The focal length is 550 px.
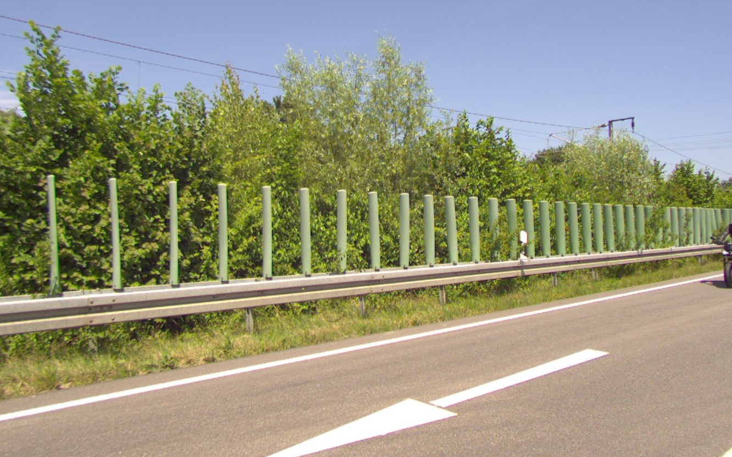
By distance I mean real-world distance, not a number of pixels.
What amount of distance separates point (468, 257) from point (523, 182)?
527 cm

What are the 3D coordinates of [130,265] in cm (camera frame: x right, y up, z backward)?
(-341, -52, -774)

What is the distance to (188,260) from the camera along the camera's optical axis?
8666 mm

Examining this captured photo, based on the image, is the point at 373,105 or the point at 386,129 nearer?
the point at 373,105

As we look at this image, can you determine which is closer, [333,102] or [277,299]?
[277,299]

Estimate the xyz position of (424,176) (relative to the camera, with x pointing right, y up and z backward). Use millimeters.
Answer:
(1440, 1254, -13635)

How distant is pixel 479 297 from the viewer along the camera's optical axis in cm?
1032

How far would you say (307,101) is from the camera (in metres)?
13.7

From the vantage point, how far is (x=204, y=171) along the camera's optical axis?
353 inches

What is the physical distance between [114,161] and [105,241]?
128 centimetres

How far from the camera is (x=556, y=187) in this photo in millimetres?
17461

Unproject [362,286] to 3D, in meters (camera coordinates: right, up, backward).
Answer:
(-0.06, -0.81, -8.05)

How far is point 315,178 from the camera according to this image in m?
13.1

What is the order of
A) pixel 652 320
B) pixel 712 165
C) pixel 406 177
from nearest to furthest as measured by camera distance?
pixel 652 320 → pixel 406 177 → pixel 712 165

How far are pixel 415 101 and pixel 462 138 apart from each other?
7.32 feet

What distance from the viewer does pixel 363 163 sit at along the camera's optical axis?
12367 mm

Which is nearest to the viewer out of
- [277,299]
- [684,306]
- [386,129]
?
[277,299]

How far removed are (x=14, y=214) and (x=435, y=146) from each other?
10208mm

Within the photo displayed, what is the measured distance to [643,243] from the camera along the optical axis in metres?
15.0

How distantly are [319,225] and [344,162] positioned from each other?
3015 millimetres

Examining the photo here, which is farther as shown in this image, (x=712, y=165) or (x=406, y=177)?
(x=712, y=165)

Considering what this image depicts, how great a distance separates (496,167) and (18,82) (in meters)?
11.1

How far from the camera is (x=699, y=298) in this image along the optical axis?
35.3 feet
